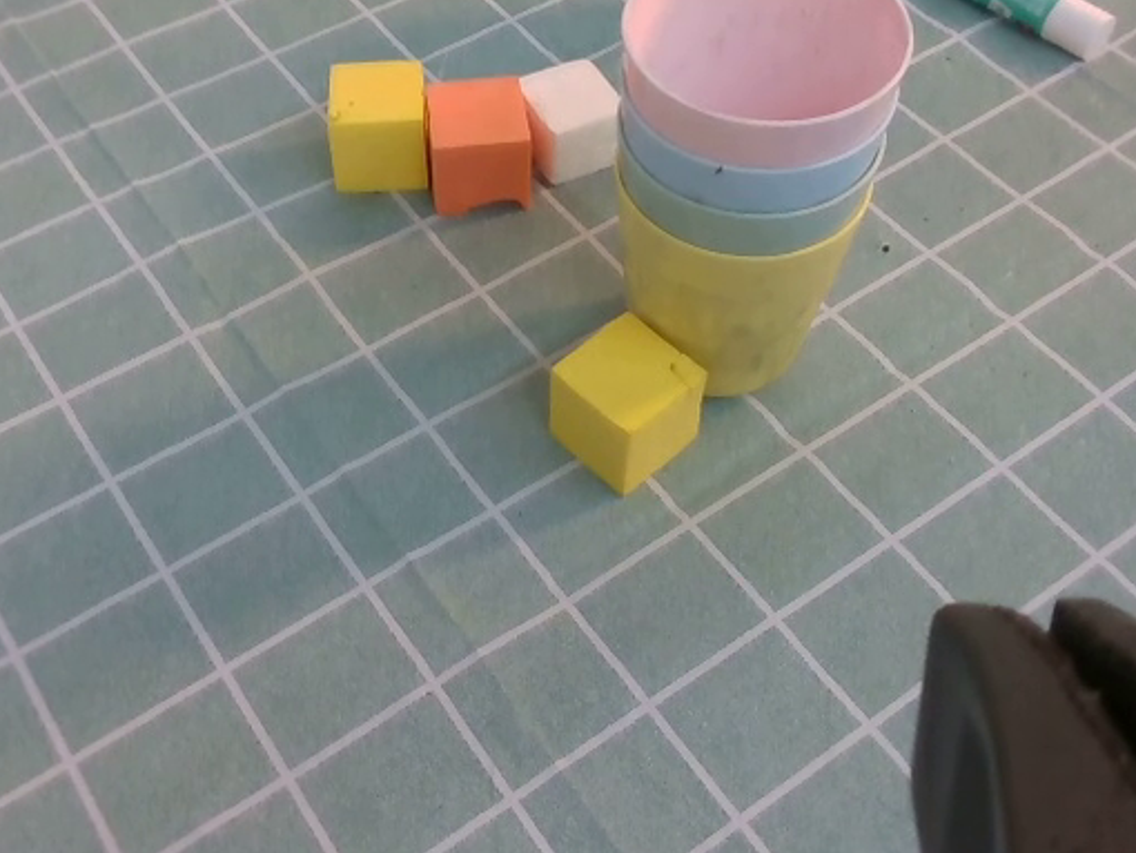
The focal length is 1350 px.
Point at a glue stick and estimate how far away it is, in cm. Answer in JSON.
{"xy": [1059, 16], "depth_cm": 57.3}
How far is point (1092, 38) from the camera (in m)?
0.570
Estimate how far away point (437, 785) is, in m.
0.385
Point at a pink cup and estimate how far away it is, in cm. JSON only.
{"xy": [767, 43], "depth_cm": 40.6}
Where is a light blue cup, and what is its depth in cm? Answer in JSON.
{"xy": [713, 183], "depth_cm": 37.3}
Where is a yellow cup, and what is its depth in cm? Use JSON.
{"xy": [738, 312], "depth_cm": 41.4}
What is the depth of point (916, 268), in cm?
50.7
